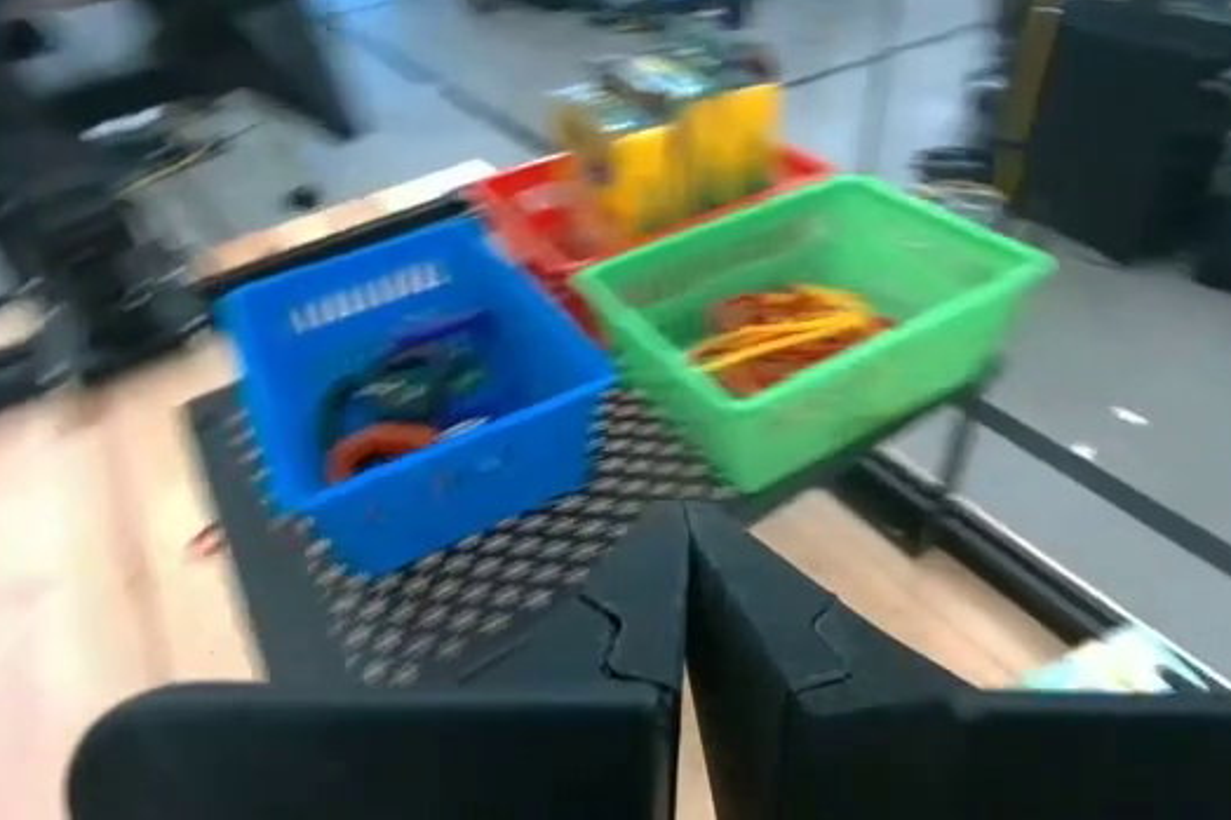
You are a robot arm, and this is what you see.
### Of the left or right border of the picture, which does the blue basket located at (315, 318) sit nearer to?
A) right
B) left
B) left

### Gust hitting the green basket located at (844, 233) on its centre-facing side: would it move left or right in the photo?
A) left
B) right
B) right

